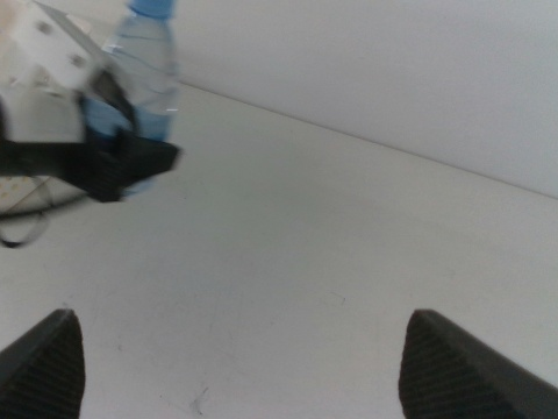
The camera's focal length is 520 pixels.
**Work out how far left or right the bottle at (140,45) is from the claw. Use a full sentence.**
Measured sideways from the fingers, the position of the bottle at (140,45) is 0.057 m to the left.

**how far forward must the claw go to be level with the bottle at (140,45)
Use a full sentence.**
The remaining forward travel before the fingers are even with the bottle at (140,45) is 0.264 m.

